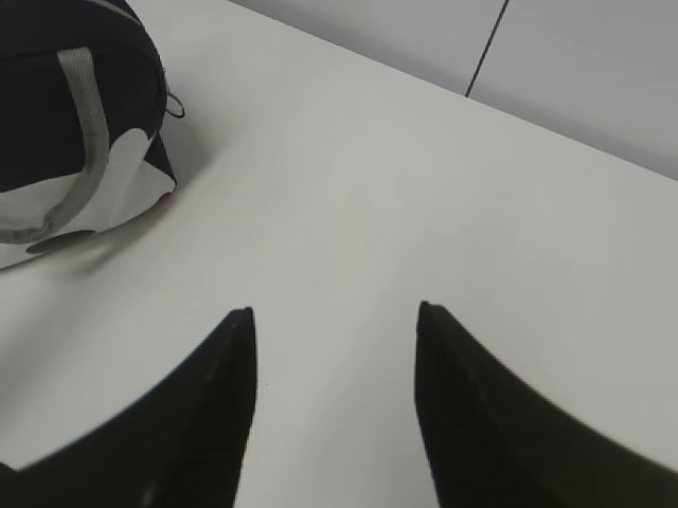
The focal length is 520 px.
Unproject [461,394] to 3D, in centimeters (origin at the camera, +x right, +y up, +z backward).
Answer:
(2.0, -2.7, -8.7)

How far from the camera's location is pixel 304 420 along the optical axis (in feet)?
1.342

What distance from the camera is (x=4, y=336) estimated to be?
417mm

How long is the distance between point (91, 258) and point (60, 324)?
0.064 metres

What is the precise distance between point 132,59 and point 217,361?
1.012 feet

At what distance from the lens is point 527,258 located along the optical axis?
528 mm

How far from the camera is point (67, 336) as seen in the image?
0.424m

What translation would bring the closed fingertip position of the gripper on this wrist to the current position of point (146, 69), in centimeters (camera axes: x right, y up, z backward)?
(-13.3, 13.9, -23.9)

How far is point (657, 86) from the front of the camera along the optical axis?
1.875 feet

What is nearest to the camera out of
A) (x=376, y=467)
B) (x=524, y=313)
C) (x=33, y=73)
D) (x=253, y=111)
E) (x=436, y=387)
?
(x=436, y=387)

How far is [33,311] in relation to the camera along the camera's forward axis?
0.431m

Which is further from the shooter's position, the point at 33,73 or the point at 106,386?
the point at 106,386

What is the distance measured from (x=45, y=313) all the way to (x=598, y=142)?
63.3cm

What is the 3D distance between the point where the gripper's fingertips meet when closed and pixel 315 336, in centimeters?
33.6

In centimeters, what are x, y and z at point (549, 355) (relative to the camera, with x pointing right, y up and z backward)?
(18.5, -10.8, -46.6)

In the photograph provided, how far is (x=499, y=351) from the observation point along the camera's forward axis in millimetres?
463

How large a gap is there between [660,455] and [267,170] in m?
0.439

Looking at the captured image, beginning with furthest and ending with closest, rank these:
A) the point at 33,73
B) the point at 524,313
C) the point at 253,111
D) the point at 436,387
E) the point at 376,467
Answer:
the point at 253,111, the point at 524,313, the point at 376,467, the point at 33,73, the point at 436,387

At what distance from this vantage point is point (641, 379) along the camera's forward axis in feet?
1.520

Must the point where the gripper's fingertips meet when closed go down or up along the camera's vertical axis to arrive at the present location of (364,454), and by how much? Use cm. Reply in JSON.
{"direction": "down", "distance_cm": 14.4}

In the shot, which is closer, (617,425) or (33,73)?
(33,73)

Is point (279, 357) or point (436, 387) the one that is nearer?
point (436, 387)

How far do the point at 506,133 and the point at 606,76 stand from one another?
12.0 cm

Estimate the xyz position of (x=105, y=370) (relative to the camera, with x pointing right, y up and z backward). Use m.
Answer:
(-0.186, -0.108, -0.412)

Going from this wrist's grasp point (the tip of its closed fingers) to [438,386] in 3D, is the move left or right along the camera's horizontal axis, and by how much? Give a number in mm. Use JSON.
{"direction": "right", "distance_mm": 20}

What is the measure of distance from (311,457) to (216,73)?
0.453 metres

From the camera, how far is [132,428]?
7.3cm
